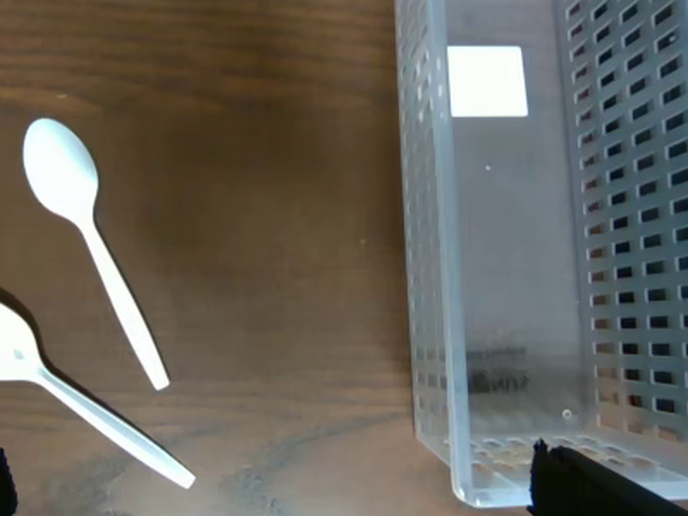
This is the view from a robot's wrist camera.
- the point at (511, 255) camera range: 35 centimetres
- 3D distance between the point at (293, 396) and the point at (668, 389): 18 centimetres
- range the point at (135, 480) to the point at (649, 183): 31 centimetres
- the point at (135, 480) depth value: 28 centimetres
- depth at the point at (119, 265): 30 centimetres
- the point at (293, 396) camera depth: 31 centimetres
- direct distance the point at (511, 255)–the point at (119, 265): 23 centimetres
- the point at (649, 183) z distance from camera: 30 centimetres
